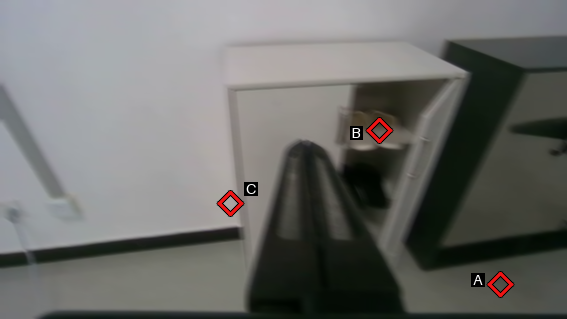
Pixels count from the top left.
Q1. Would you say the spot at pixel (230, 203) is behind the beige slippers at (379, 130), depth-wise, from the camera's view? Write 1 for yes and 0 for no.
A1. 1

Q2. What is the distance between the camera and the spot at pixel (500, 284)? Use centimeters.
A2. 104.9 cm

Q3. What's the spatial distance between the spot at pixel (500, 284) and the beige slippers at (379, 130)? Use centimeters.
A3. 81.1 cm

